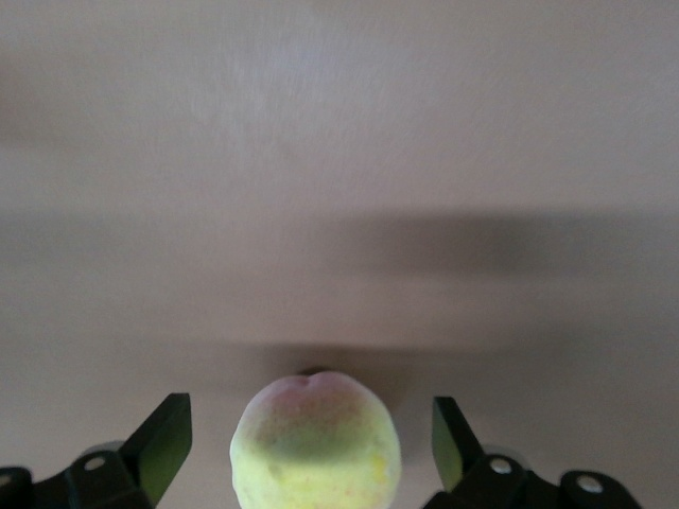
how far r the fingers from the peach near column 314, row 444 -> 0.017 m.
